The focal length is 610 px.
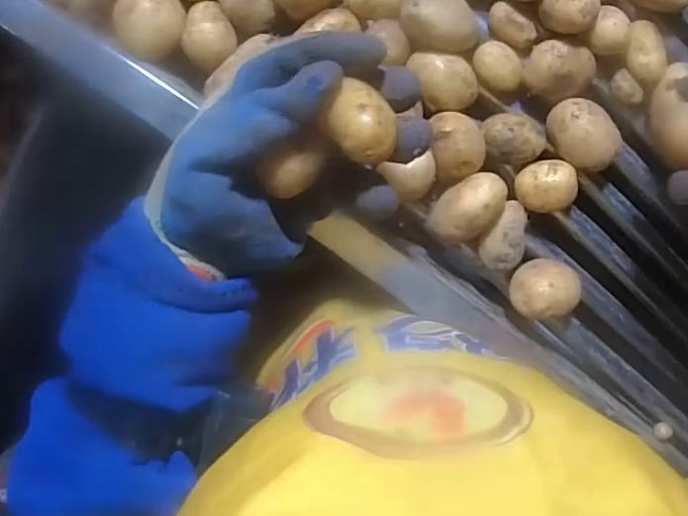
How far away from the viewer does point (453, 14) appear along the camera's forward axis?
34.9cm

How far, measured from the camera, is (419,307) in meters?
0.436

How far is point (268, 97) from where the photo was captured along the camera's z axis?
0.270 m

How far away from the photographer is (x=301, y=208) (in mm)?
324

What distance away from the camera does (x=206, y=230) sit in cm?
29.0

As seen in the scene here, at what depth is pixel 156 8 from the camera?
0.348m

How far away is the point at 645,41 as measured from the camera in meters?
0.361
